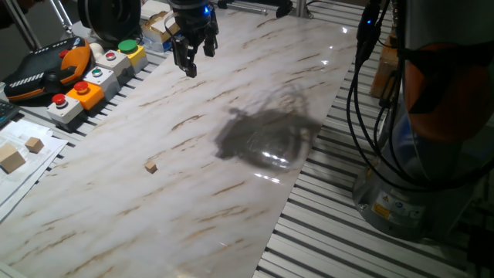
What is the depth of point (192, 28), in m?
0.735
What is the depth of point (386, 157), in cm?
69.5
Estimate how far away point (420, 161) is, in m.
0.658
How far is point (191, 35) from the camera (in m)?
0.756
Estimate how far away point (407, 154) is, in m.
0.669
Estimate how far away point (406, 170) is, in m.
0.666
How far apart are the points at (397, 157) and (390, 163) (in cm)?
1.8
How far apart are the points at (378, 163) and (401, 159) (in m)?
0.053
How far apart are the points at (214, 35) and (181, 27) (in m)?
0.121
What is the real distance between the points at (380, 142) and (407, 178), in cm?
9.3
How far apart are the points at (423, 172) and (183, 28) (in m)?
0.549
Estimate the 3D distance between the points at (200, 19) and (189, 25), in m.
0.026
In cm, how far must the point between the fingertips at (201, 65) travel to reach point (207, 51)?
4.5
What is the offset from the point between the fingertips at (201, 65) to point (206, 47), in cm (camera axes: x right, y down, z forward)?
1.2, -4.5, 1.2
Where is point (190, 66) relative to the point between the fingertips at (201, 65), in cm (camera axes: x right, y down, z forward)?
-1.7, 1.4, -5.3
